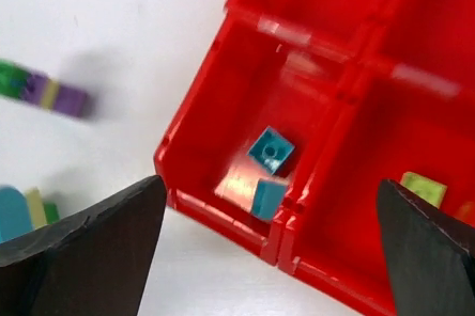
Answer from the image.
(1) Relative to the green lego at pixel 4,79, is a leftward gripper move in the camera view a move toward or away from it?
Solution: toward
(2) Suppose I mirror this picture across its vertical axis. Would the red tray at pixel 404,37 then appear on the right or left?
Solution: left
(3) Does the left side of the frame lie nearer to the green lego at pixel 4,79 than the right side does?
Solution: yes
